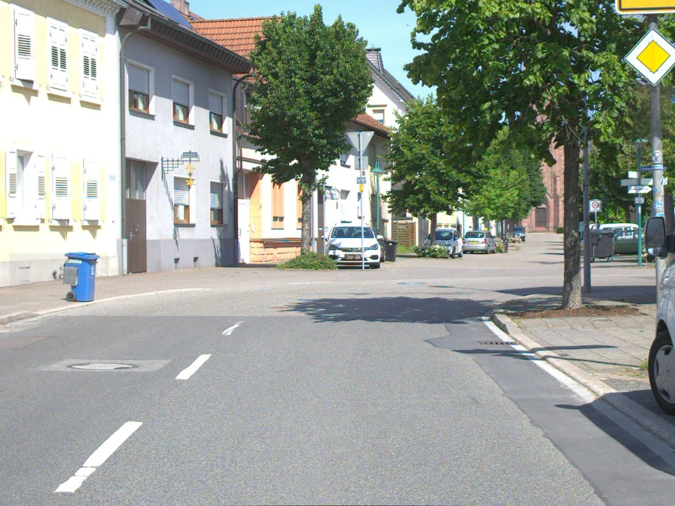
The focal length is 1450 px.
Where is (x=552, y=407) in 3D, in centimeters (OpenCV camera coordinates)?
(181, 129, 1214)

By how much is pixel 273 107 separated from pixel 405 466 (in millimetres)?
35842

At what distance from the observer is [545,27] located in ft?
74.5

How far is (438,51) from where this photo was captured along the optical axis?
22660 mm

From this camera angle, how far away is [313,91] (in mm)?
43800

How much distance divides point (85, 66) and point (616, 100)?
18.8 metres

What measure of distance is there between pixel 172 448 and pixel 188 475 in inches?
41.4

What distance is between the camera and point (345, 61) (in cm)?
4453

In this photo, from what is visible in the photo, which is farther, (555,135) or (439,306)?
(439,306)

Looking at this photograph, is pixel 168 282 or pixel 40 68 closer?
pixel 40 68

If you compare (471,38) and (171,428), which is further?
(471,38)

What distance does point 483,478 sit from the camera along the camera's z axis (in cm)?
878

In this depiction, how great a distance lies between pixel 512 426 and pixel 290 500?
341 centimetres

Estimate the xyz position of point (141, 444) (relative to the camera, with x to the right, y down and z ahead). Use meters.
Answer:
(-1.36, 1.32, 10.03)

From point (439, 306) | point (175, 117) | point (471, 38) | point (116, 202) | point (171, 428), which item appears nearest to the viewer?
point (171, 428)

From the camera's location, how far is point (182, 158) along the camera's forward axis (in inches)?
1686

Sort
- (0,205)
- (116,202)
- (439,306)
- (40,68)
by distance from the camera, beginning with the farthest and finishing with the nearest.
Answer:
(116,202) → (40,68) → (0,205) → (439,306)

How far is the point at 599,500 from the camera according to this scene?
8.00 metres

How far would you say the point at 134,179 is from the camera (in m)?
38.5

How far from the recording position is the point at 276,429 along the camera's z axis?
1090 cm

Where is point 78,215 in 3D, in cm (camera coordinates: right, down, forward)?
(-618, -88, 3452)

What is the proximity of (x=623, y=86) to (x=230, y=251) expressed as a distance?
27984 millimetres

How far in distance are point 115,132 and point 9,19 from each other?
6984mm
